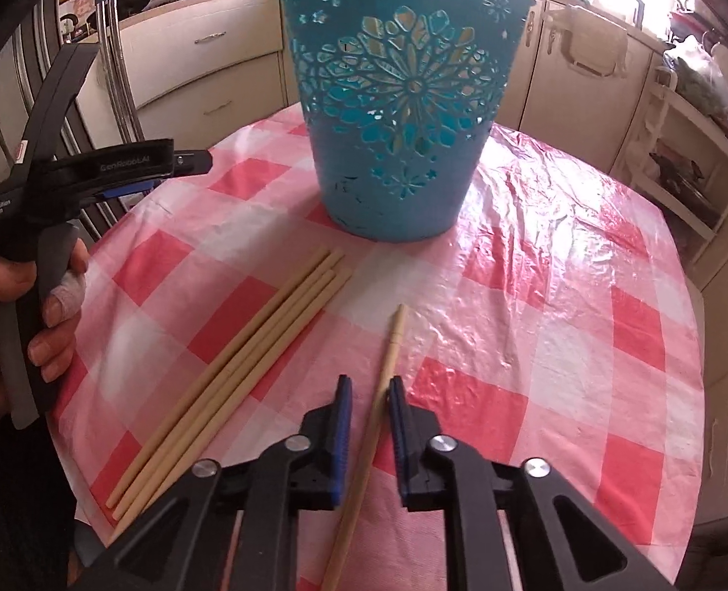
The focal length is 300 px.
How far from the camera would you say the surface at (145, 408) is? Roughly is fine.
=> 0.12 meters.
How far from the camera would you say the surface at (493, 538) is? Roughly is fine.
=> 0.04 meters.
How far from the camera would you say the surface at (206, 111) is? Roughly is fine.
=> 0.96 meters.
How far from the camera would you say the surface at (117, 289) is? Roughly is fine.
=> 0.16 meters.
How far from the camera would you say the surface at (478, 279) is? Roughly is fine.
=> 0.17 meters.
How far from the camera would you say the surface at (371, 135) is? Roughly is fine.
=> 0.13 meters.
